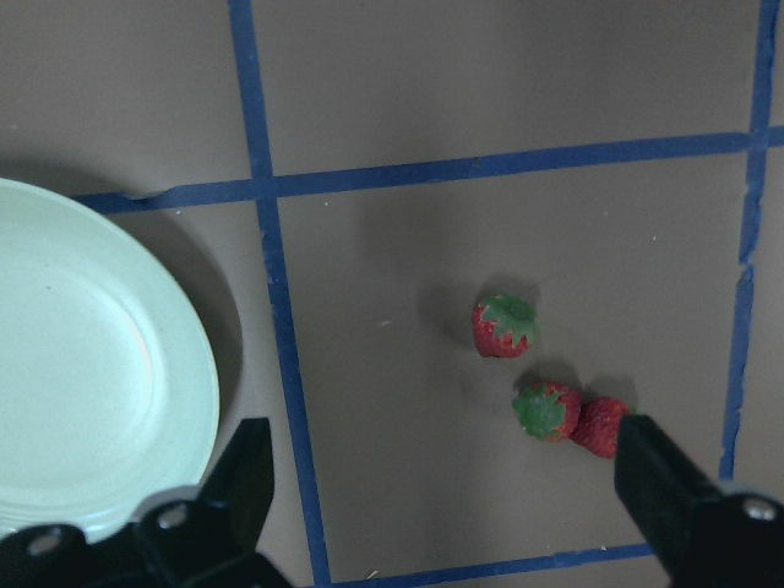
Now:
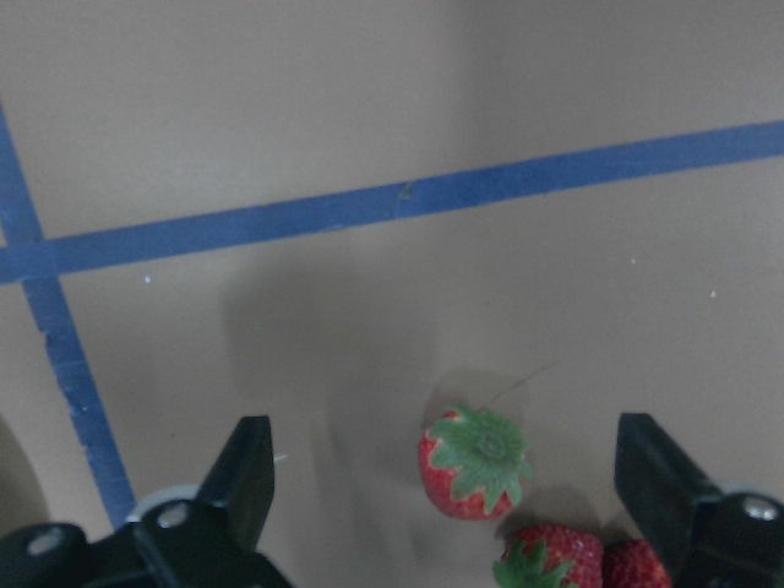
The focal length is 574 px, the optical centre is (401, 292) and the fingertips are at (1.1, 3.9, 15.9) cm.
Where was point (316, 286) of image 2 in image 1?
[420, 215]
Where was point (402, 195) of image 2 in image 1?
[474, 164]
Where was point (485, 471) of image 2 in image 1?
[514, 322]
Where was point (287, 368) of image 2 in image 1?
[398, 264]
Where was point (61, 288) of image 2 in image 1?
[277, 205]
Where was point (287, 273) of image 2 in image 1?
[405, 206]
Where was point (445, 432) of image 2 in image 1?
[491, 301]
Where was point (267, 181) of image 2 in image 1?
[399, 151]
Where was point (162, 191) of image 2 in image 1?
[341, 152]
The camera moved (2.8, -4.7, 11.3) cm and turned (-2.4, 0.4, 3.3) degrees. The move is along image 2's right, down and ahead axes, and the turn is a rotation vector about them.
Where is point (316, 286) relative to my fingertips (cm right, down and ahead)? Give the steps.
Match in image 1: (420, 215)
Lens distortion: small
Corrected for the turn = (420, 215) rotated by (2.4, -0.4, -3.3) degrees = (411, 190)
Disparity in y = 190 − 286 = -96 px
Pixels from centre = 190 − 292 = -102 px
Depth = (focal length × move down − pixels from centre × move ahead) ÷ disparity = (574 × (-4.7) − (-102) × 11.3) ÷ (-96) = (-2697.8 − (-1152.6)) ÷ (-96) = -1545.2 ÷ (-96) = 16.1 cm
Right of the camera = (x − centre x) × depth ÷ focal length = (316 − 401) × 16.1 ÷ 574 = -2.4 cm
Down from the camera = (y − centre y) × depth ÷ focal length = (286 − 292) × 16.1 ÷ 574 = -0.2 cm
Offset = (right, down, depth) − fingertips = (-2.4, -0.2, 16.1) − (1.1, 3.9, 15.9) = (-3.5, -4.1, 0.2) cm
Between the fingers? no
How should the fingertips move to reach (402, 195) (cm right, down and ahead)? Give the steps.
Match in image 1: (474, 164)
Lens distortion: small
Corrected for the turn = (474, 164) rotated by (2.4, -0.4, -3.3) degrees = (462, 135)
Disparity in x = 462 − 402 = 60 px
Pixels from centre = 462 − 401 = 61 px
Depth = (focal length × move right − pixels from centre × move ahead) ÷ disparity = (574 × 2.8 − 61 × 11.3) ÷ 60 = (1607.2 − 689.3) ÷ 60 = 917.9 ÷ 60 = 15.3 cm
Right of the camera = (x − centre x) × depth ÷ focal length = (402 − 401) × 15.3 ÷ 574 = 0.0 cm
Down from the camera = (y − centre y) × depth ÷ focal length = (195 − 292) × 15.3 ÷ 574 = -2.6 cm
Offset = (right, down, depth) − fingertips = (0.0, -2.6, 15.3) − (1.1, 3.9, 15.9) = (-1.1, -6.5, -0.6) cm
Between the fingers? no
